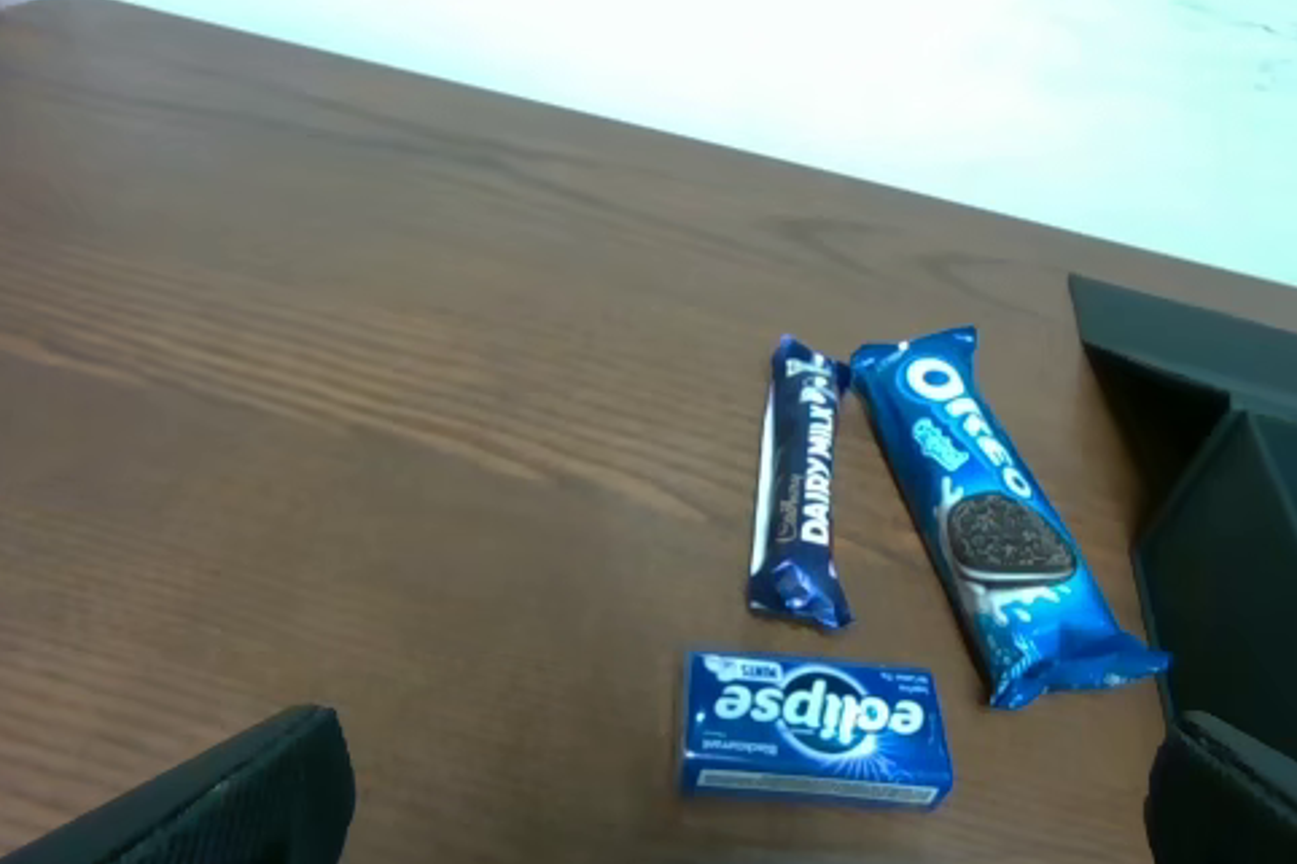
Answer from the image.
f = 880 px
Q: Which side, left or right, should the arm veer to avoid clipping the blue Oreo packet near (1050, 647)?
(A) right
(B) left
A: (B)
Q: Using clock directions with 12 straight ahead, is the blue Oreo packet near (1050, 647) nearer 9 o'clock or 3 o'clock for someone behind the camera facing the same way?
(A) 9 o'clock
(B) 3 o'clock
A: (B)
